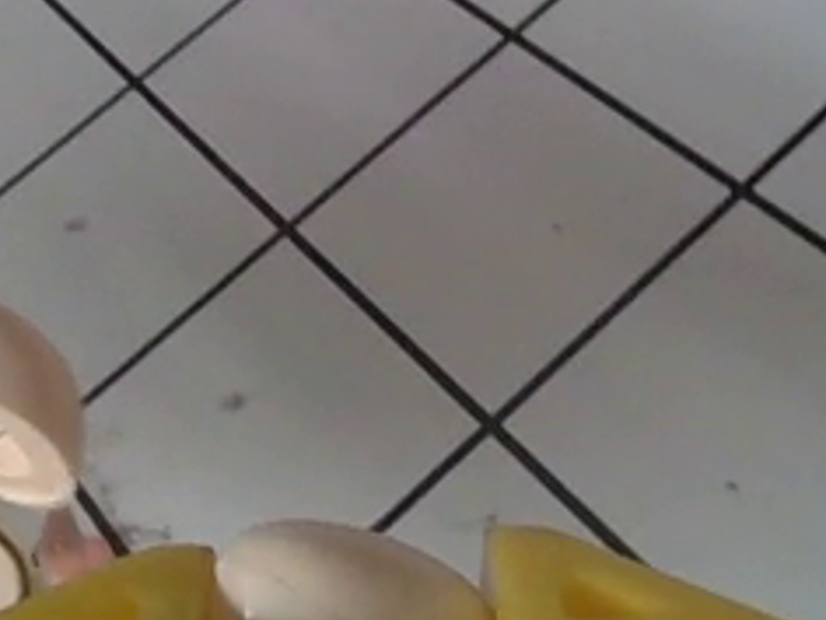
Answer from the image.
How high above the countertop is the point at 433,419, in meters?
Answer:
Approx. 0.00 metres.
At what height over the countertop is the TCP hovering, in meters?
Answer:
Approx. 0.26 metres.
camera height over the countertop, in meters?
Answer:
Approx. 0.34 metres.
